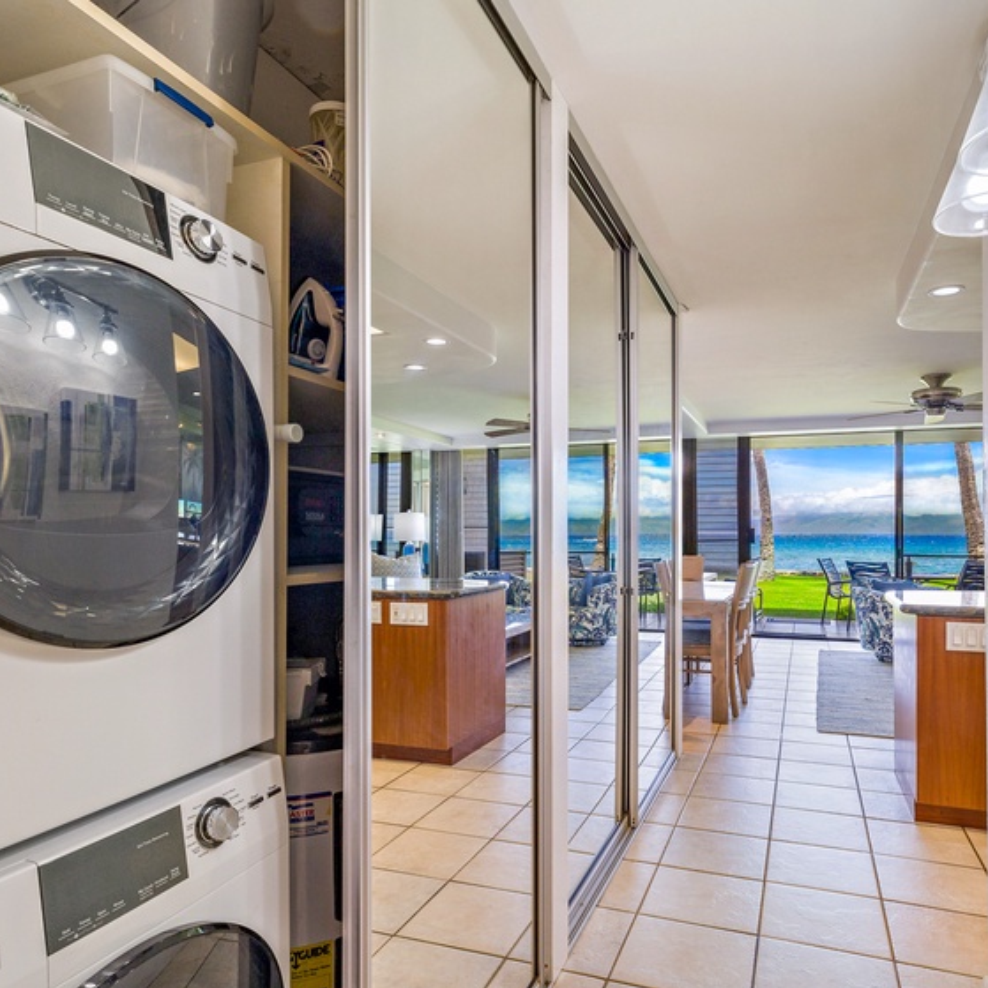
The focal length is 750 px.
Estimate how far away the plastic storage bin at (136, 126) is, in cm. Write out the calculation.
Edge pixels: (8, 84), (226, 208)
Physical size ≈ 33.4 cm
Size in the image = sqrt((226 - 8)^2 + (208 - 84)^2) = 251 px
Depth = focal length * physical size / size in the image = 750 * 33.4 / 251 = 99.8 cm
